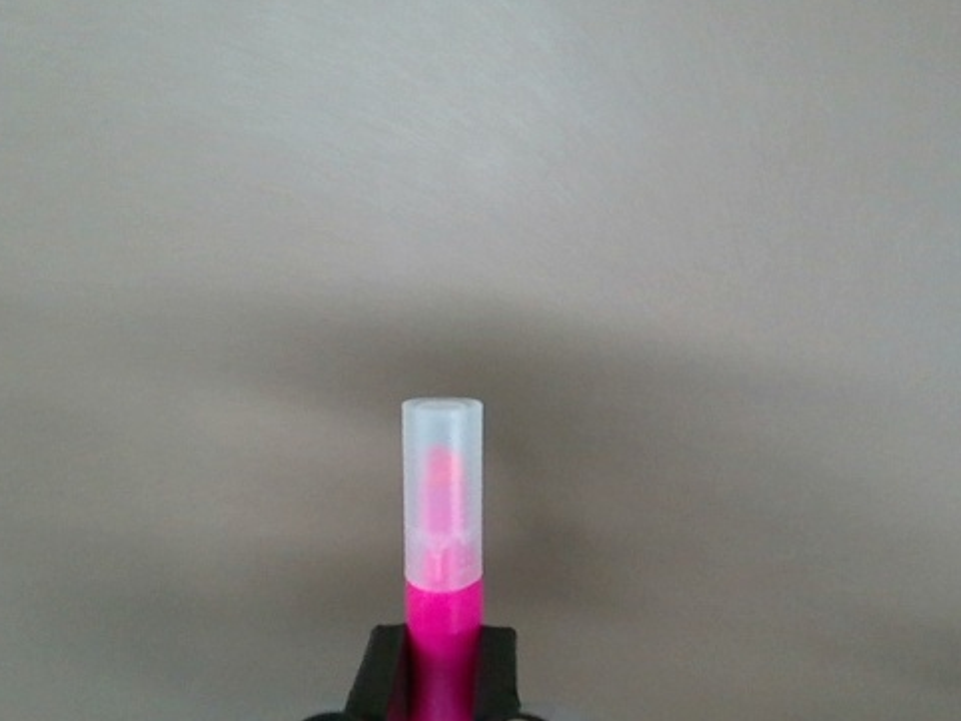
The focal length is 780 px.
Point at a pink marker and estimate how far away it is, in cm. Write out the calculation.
Pixel: (440, 424)
Edges: (409, 625), (480, 624)
Apparent span = √((480 − 409)² + (625 − 624)²) = 71 px
Physical span ≈ 1.4 cm
Depth = focal length × physical span / apparent span = 780 × 1.4 / 71 = 15.4 cm
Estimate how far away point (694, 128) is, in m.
0.242
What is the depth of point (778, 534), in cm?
27.2
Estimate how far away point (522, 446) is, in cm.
26.4
